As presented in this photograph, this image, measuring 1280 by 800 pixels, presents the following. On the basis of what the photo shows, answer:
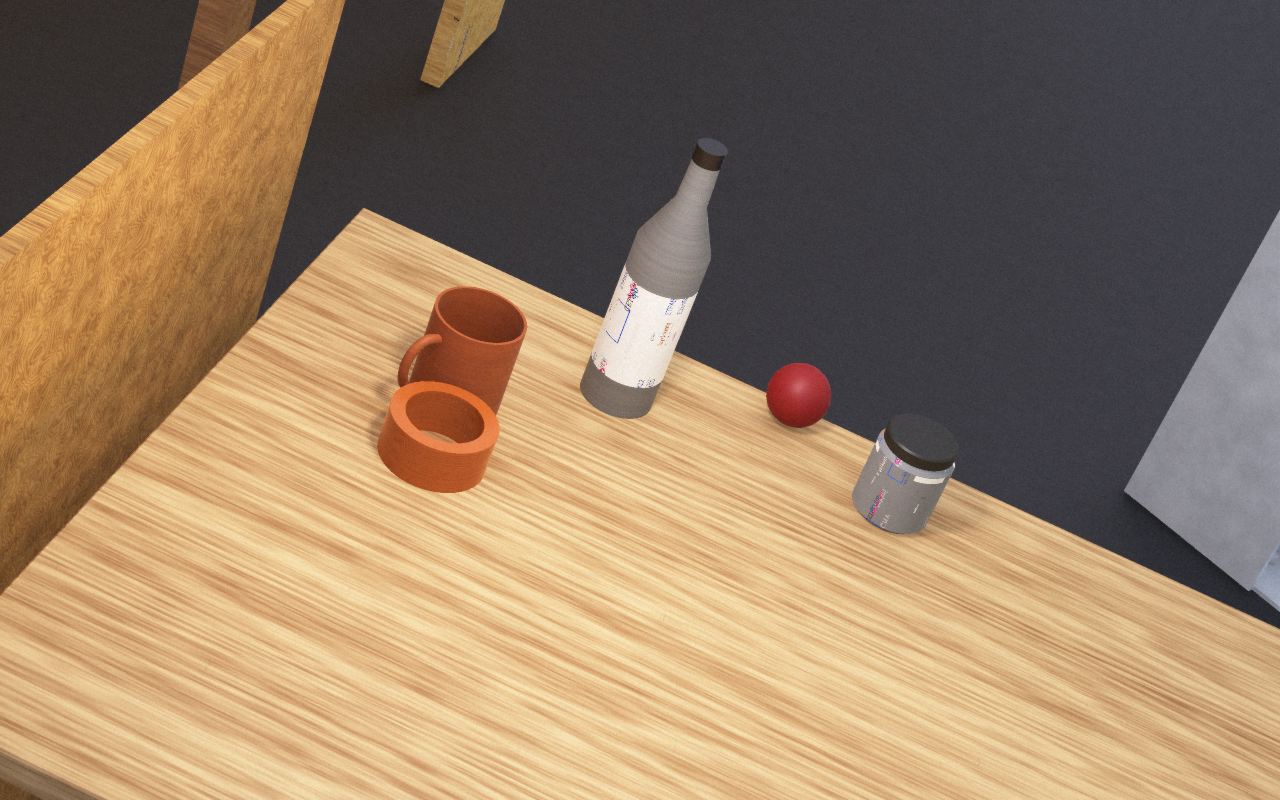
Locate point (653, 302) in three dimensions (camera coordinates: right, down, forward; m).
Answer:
(0.013, -0.094, 2.351)

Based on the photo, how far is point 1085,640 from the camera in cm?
238.2

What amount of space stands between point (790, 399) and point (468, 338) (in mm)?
372

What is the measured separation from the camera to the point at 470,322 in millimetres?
2371

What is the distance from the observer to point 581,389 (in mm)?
2445

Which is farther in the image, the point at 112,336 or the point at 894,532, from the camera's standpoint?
the point at 894,532

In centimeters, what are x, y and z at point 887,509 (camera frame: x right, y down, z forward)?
(24.3, 10.8, 240.0)

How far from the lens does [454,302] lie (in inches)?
92.45

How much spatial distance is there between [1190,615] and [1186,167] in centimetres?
295.8

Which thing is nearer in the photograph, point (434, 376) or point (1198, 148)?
point (434, 376)

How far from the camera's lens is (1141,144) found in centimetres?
529.3

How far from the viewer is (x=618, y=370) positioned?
2400mm

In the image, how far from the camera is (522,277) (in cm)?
409.7

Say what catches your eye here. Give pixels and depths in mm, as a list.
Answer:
- jar (905, 474): 2375 mm
- bottle (654, 295): 2347 mm

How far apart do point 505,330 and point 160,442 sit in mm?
365

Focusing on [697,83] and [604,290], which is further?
[697,83]

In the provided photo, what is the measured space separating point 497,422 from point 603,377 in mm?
172

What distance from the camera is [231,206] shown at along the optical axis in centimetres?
242.3
